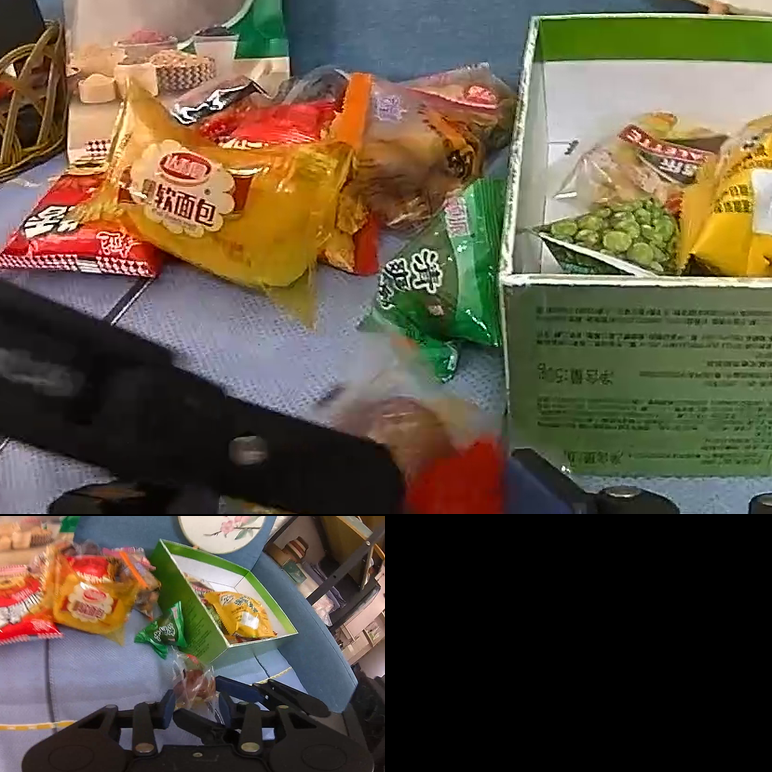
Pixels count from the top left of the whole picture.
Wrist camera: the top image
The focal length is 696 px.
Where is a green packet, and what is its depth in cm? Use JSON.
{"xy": [439, 280], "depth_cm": 21.1}
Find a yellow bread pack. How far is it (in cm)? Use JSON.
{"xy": [211, 206], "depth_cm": 23.7}
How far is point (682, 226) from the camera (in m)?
0.185
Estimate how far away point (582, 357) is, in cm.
15.5
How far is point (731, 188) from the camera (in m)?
0.164
